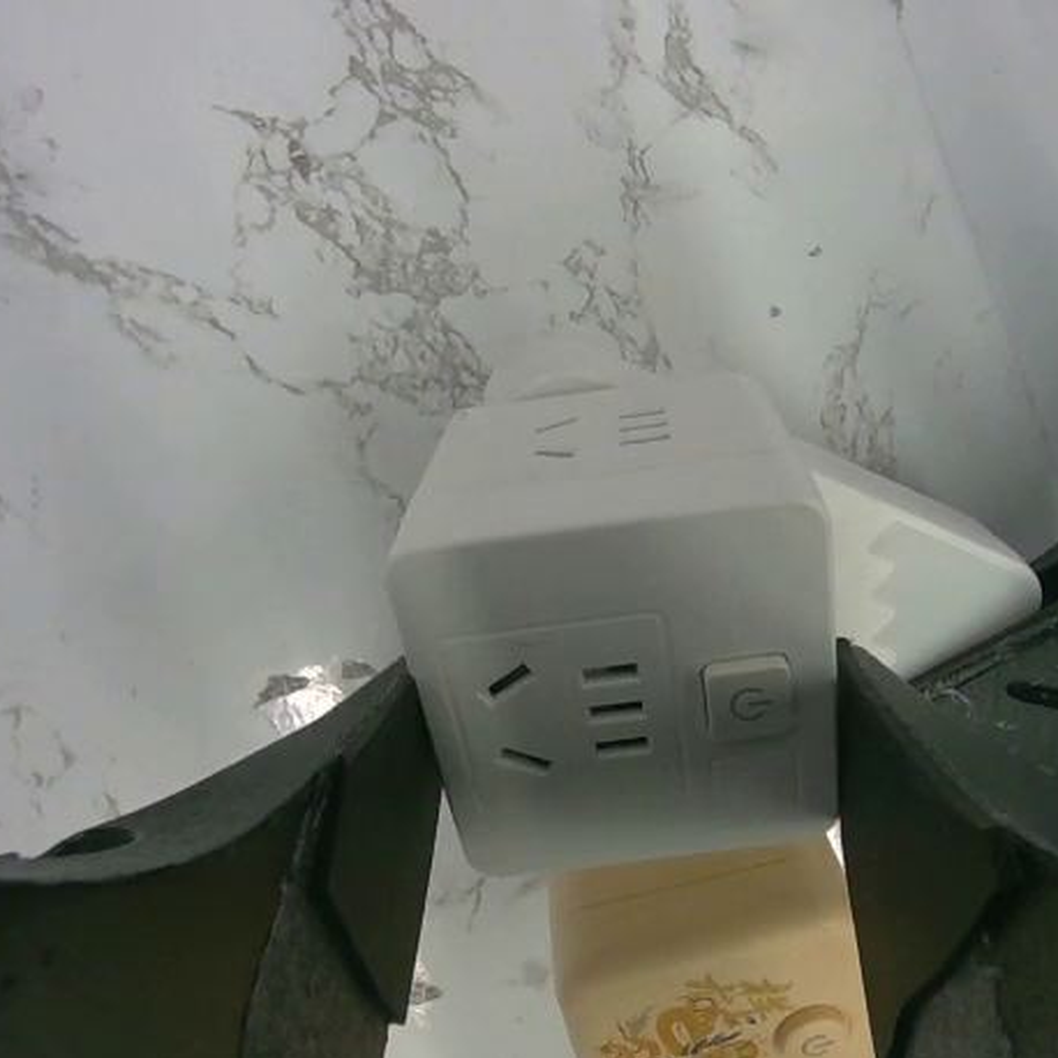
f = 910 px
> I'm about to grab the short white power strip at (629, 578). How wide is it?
About 7.8 centimeters, judging by the image.
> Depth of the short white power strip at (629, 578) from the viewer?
Around 12.1 centimeters.
